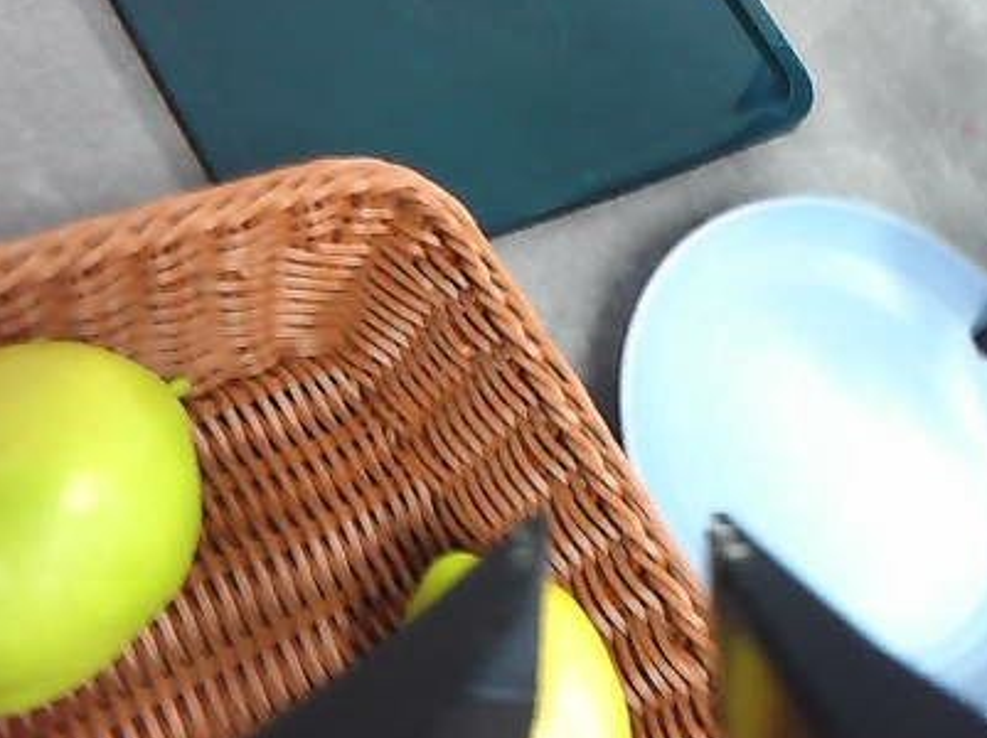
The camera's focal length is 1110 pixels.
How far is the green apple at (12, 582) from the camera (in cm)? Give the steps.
True size ≈ 7.7 cm
Edges: (12, 345), (12, 712)
Size in the image = 712 - 345 = 367 px
Depth = focal length * true size / size in the image = 1110 * 7.7 / 367 = 23.3 cm
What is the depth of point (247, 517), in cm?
31.2
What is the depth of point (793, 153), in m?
0.49
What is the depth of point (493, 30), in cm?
44.6
